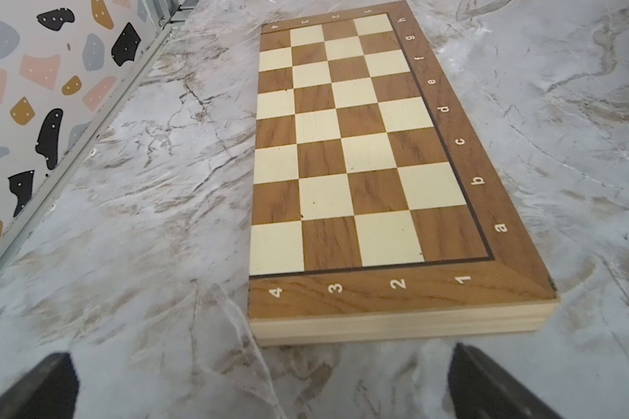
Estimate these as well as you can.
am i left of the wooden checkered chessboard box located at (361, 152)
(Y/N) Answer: Y
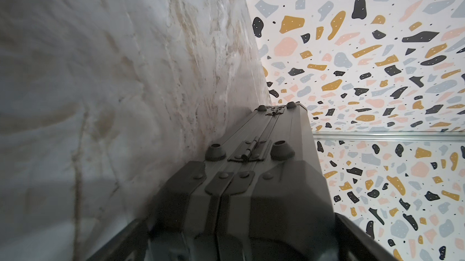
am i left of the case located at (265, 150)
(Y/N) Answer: Y
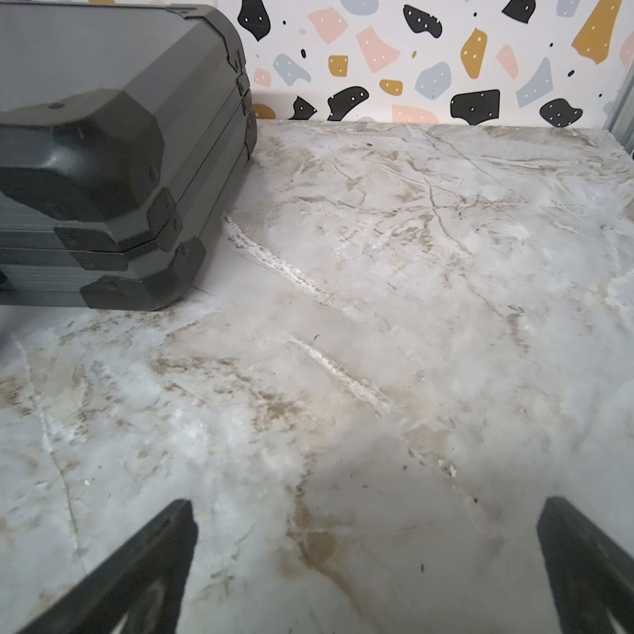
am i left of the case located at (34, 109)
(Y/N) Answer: N
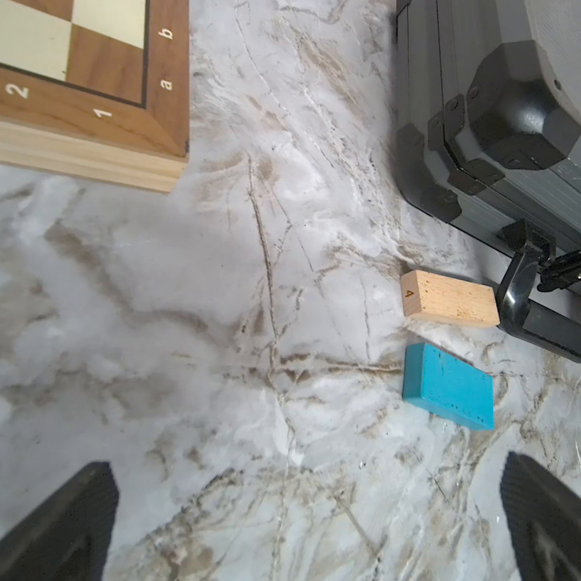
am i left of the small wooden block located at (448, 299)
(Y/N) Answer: Y
